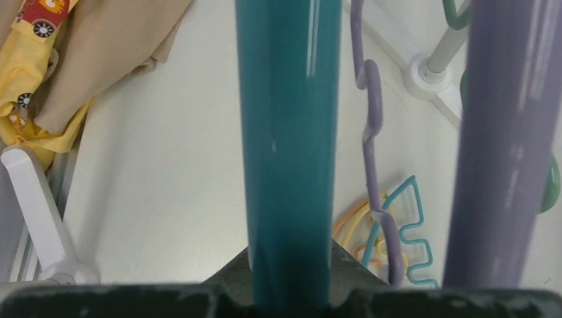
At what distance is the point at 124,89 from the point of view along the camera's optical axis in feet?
1.67

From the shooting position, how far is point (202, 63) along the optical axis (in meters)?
0.52

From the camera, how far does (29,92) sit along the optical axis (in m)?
0.42

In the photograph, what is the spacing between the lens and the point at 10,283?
34.6 centimetres

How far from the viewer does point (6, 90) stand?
42.3 cm

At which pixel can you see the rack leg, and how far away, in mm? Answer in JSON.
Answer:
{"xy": [37, 208], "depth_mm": 449}

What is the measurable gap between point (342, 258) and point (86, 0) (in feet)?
1.68

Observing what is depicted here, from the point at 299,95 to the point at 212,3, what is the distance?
53.8 cm

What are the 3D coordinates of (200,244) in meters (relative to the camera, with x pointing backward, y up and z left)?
(-0.453, -0.103, 0.096)

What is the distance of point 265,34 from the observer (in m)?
0.05

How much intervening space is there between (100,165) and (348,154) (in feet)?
1.03

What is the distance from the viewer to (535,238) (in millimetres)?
441

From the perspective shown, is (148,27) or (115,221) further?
(148,27)

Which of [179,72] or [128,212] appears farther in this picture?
[179,72]

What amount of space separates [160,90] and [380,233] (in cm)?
34.0

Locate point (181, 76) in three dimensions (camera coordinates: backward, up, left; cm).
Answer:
(-51.0, 11.1, 13.3)

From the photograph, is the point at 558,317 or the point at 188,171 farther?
the point at 188,171

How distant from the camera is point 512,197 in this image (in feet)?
0.19

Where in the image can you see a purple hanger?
(507, 114)
